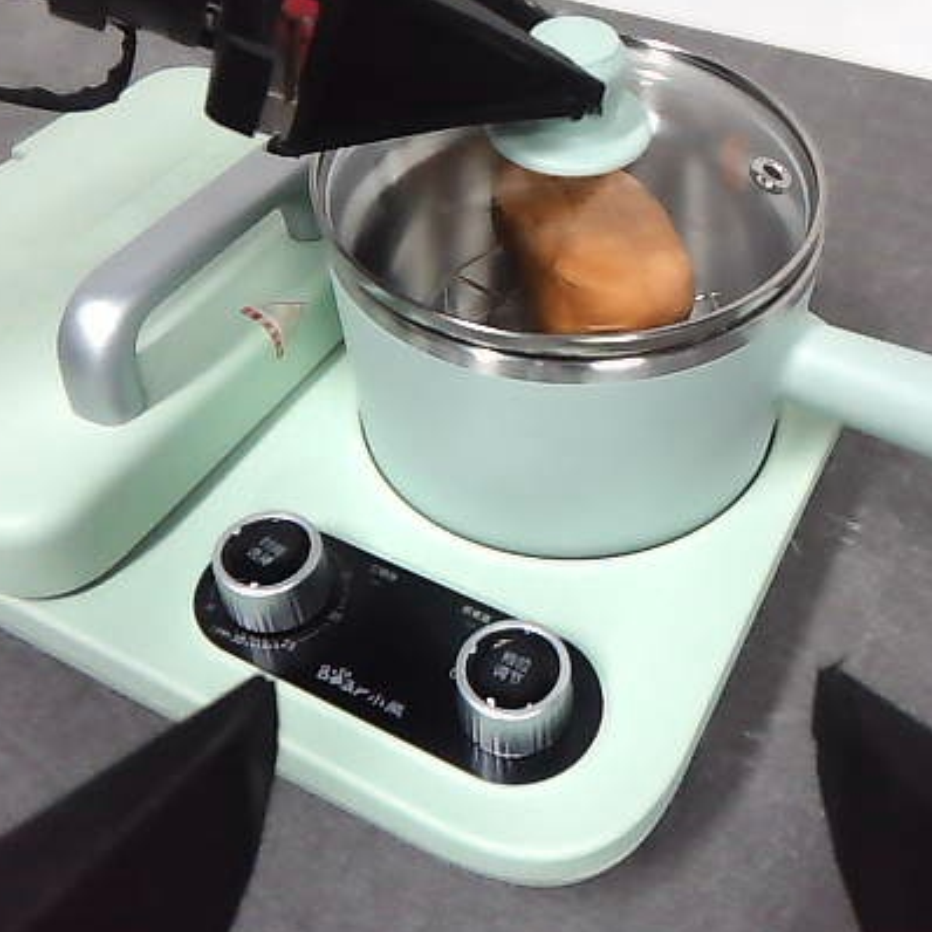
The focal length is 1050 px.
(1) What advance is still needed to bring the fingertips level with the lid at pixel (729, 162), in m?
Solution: 0.253 meters.
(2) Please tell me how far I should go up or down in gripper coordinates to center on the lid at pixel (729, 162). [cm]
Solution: Shift 3.6 centimeters up.
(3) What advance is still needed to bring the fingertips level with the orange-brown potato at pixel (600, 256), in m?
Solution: 0.220 meters.
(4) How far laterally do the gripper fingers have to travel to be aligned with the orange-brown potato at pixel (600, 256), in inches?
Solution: My estimate is 0.7 inches right.
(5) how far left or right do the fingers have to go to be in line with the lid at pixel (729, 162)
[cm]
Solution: About 6.1 centimeters right.
